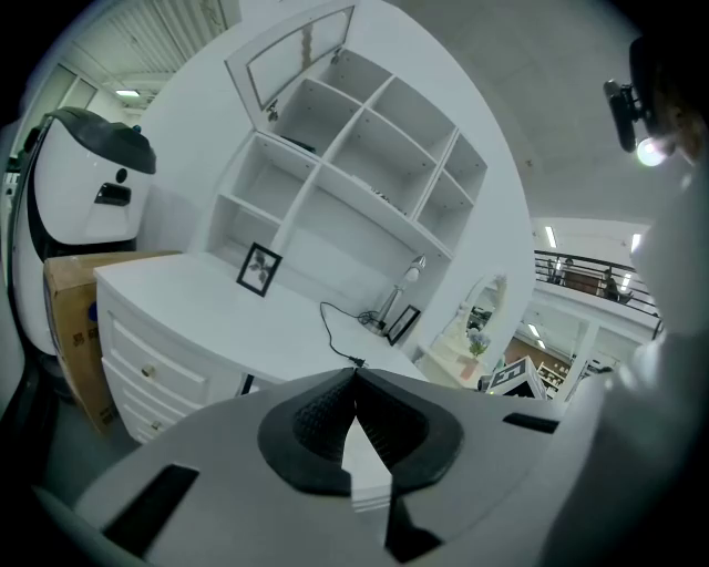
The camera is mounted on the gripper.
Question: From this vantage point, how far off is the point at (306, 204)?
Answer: The depth is 0.708 m.

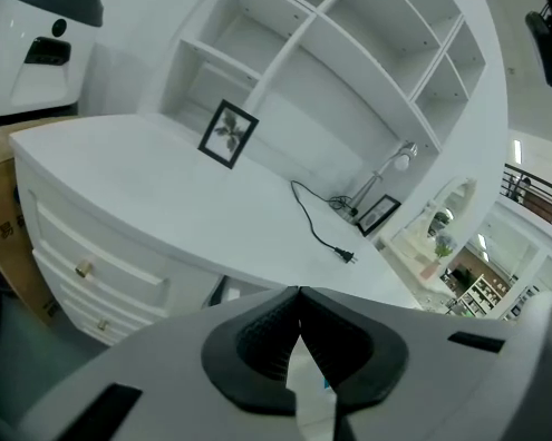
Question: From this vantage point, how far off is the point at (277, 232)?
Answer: The depth is 0.320 m.

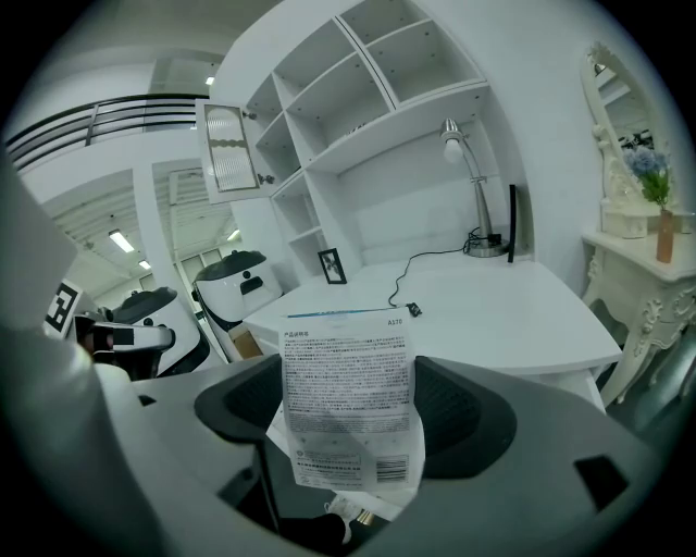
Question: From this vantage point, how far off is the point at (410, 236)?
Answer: The depth is 0.695 m.

